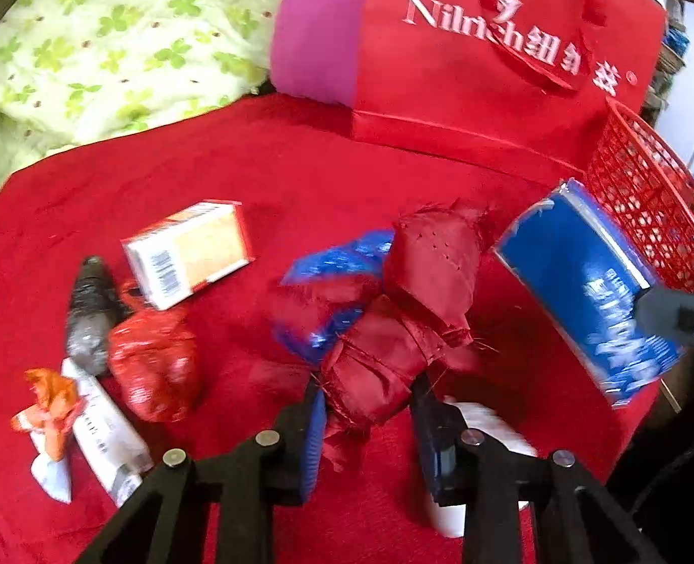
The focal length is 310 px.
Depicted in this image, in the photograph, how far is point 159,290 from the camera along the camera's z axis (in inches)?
7.20

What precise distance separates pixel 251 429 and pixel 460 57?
371 millimetres

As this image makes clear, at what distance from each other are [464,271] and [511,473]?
2.86 inches

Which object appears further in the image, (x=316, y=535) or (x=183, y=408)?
(x=183, y=408)

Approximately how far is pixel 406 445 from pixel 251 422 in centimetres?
9.3

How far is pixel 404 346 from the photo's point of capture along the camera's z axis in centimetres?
10.5

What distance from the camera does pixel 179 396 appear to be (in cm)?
15.4

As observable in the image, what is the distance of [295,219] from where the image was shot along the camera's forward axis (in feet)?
0.903

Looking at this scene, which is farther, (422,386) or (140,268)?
(140,268)

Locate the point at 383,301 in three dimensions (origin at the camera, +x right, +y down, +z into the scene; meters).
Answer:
(0.014, 0.007, 0.114)

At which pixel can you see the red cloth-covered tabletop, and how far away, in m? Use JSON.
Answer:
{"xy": [275, 167], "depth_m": 0.333}

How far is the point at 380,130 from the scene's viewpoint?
0.328 m

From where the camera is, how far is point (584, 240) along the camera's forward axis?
0.077 metres

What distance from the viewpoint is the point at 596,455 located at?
0.136 m

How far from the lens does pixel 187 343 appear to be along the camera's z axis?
0.168m

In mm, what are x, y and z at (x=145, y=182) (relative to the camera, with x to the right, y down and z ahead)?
(-276, -139, 343)

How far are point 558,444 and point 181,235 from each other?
290mm
